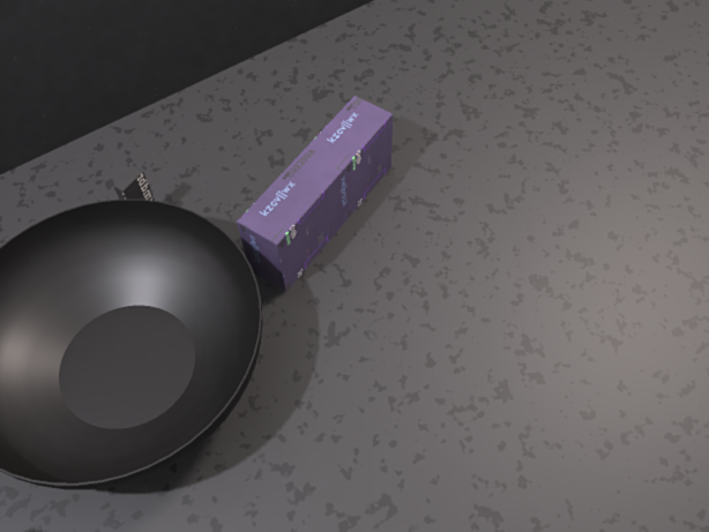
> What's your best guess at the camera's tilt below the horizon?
58°
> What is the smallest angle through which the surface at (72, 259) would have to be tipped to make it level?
43°
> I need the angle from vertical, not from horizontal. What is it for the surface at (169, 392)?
90°
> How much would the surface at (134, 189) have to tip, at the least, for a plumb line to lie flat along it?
1°
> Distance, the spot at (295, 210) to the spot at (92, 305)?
19 cm
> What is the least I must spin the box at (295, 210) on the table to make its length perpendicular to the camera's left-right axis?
36°
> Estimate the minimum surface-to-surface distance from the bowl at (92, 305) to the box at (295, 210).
1 cm
